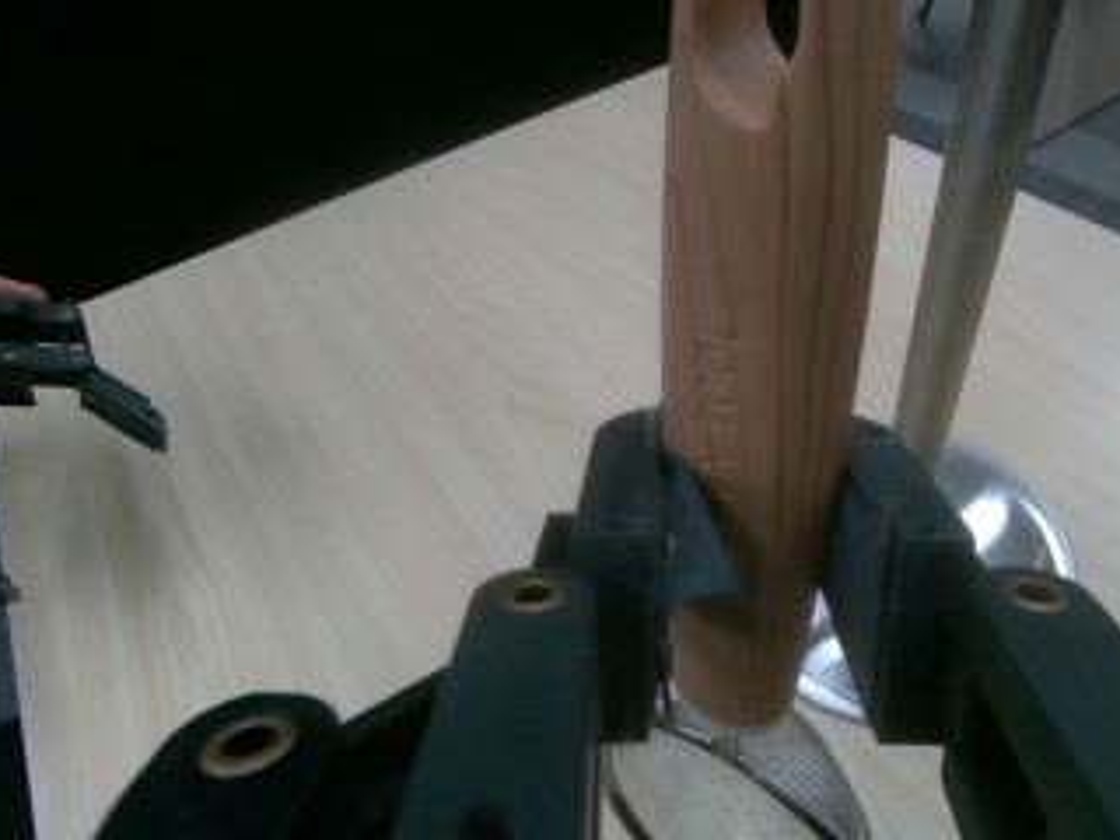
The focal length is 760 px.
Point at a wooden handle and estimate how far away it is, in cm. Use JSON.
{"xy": [778, 124], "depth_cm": 6.9}
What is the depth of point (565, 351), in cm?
42.5
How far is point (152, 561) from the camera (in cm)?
35.4
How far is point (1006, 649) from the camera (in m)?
0.063
